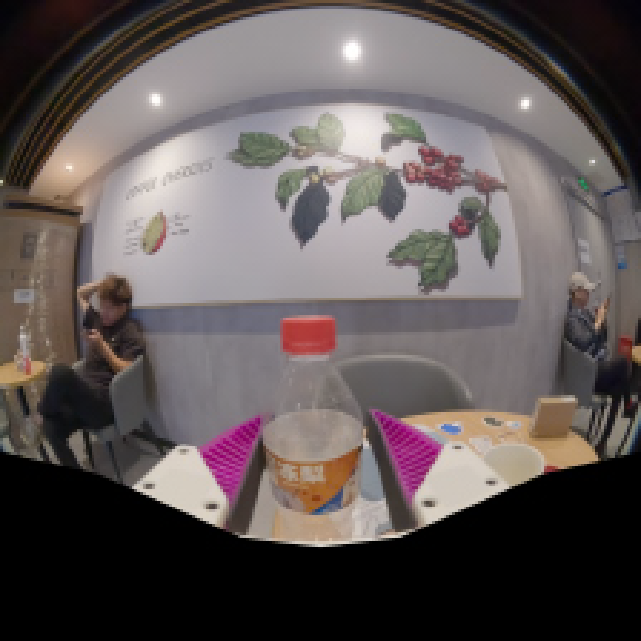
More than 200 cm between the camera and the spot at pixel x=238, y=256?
no

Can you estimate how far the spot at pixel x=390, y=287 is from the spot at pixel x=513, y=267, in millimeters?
around 809 mm

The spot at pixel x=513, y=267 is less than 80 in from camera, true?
yes

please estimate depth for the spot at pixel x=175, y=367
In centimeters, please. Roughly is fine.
around 135 cm

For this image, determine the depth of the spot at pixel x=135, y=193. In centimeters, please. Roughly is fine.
around 121 cm

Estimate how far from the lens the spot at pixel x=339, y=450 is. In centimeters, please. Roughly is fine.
around 12 cm

